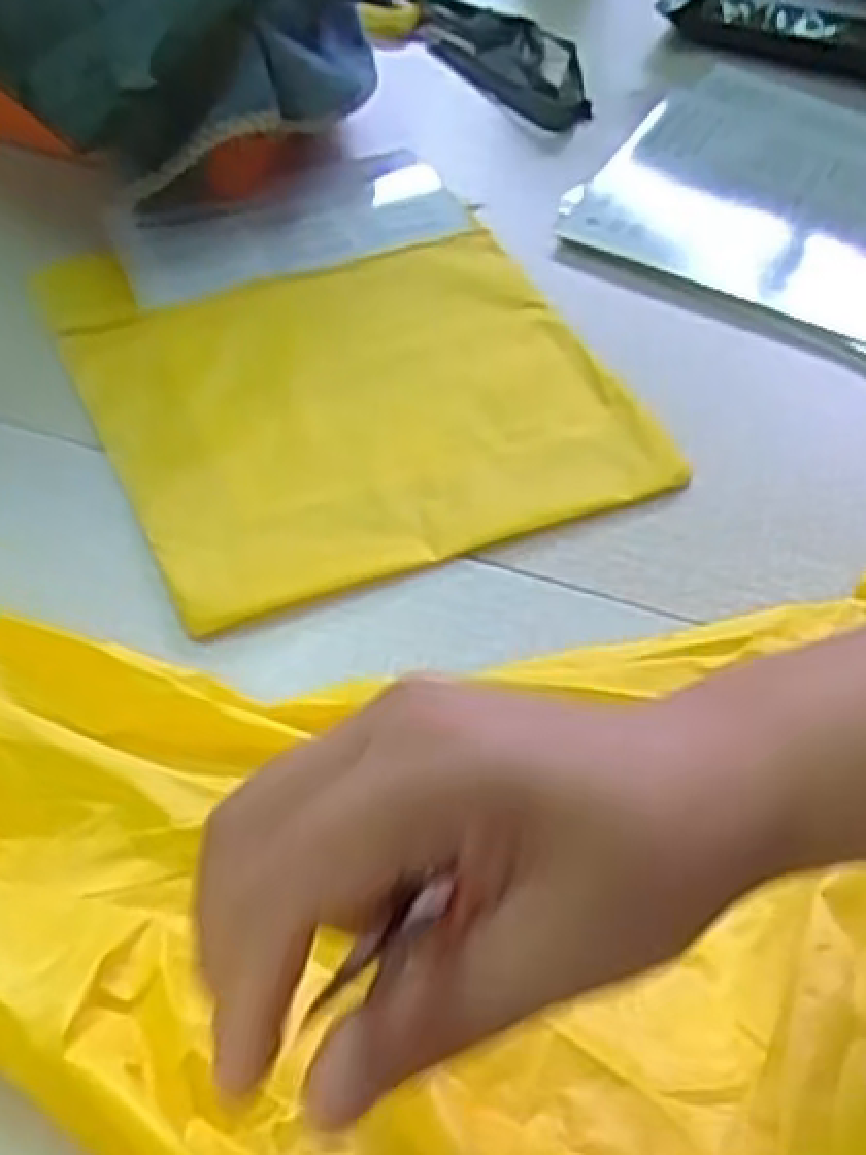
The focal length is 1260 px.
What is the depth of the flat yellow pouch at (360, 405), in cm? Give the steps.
Opposite edges: (35, 282), (689, 475)
Real span ~ 36.0 cm
Apparent span = sqrt((689 - 35)**2 + (475 - 282)**2) = 682 px
Depth = focal length * real span / apparent span = 1260 * 36.0 / 682 = 66.5 cm
